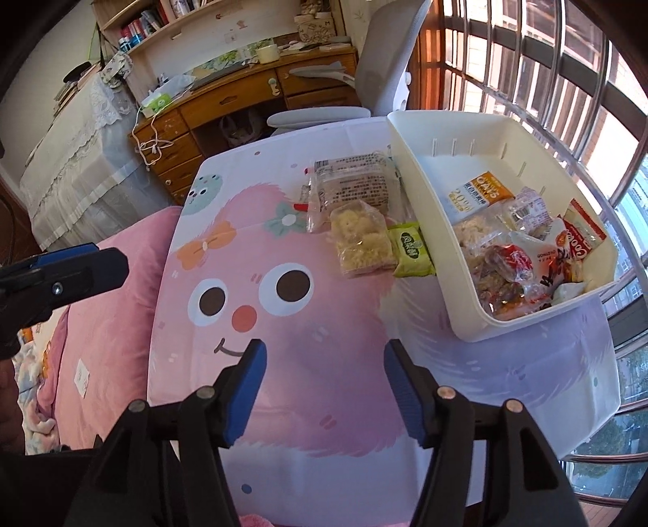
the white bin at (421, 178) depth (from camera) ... 22.2 centimetres.
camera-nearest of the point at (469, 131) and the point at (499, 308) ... The point at (499, 308).
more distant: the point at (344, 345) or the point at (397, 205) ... The point at (397, 205).
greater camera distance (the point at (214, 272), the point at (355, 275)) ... The point at (214, 272).
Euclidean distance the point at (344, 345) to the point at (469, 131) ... 38.6 centimetres.
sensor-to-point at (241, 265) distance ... 31.9 centimetres.
